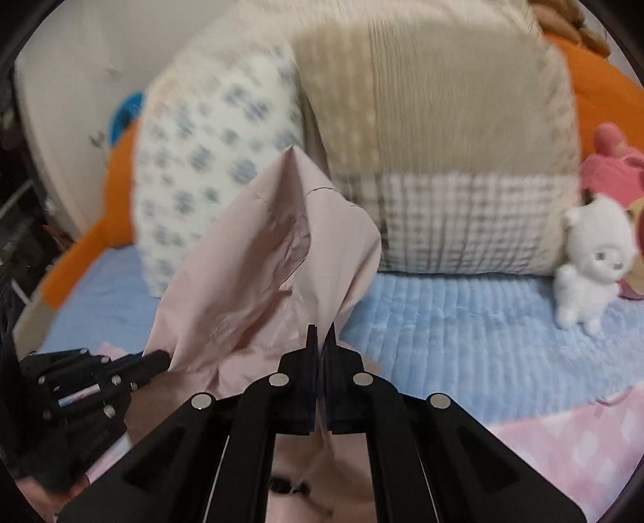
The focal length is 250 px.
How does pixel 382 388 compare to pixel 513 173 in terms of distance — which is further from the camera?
pixel 513 173

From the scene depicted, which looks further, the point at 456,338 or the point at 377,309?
the point at 377,309

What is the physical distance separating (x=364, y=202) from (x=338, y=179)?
4.5cm

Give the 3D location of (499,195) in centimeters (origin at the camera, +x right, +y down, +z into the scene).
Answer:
(16.7, -6.6, 18.3)

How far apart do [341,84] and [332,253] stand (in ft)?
0.654

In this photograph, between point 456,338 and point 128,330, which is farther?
point 128,330

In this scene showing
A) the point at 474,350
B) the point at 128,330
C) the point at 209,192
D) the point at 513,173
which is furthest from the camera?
the point at 128,330

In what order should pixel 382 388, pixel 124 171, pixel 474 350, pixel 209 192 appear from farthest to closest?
pixel 124 171 > pixel 209 192 > pixel 474 350 > pixel 382 388

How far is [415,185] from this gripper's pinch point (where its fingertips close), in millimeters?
169

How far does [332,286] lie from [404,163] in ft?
0.505

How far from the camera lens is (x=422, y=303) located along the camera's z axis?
29.6 cm

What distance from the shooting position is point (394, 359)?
0.252 m

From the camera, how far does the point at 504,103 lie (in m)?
0.145

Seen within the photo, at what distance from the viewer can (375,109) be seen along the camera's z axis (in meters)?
0.203

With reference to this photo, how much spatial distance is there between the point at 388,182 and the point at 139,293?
57.6 centimetres

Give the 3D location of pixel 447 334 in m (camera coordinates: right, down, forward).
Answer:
(0.146, 0.079, 0.254)

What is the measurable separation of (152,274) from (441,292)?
47.5 centimetres

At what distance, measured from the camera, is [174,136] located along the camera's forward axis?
0.964 ft

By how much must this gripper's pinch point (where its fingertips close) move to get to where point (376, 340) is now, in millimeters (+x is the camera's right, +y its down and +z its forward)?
(62, 51, 149)

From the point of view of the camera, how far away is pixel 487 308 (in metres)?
0.260

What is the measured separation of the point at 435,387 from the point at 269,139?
335 mm

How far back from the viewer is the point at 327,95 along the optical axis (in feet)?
0.763

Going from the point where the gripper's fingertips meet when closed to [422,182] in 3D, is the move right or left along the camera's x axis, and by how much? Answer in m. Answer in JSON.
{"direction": "right", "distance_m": 0.094}

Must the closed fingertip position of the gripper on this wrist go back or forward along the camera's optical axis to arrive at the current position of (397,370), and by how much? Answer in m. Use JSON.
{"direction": "forward", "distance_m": 0.112}

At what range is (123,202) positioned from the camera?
0.604 m

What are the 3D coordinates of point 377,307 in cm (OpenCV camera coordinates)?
(7.2, 5.4, 31.2)

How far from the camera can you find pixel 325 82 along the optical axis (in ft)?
0.738
